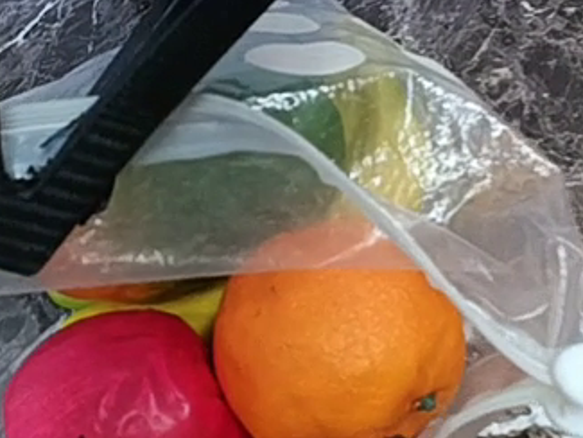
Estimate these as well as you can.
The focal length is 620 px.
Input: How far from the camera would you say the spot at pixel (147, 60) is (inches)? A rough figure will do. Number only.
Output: 4
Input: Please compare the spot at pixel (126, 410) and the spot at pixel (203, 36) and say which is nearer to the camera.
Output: spot at pixel (203, 36)
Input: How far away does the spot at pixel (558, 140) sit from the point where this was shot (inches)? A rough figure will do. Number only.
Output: 10
